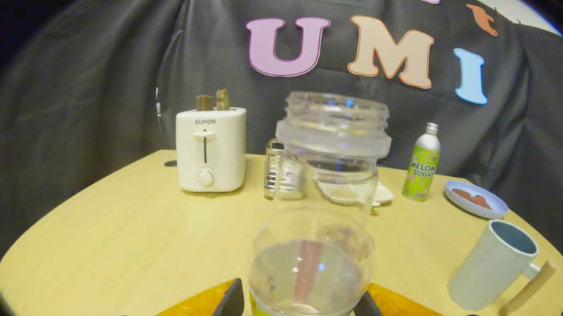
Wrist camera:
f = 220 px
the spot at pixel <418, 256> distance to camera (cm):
23.5
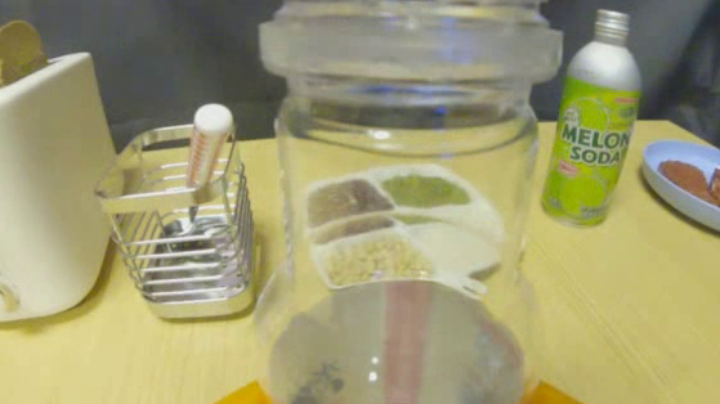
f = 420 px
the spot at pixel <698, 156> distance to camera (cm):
39.7
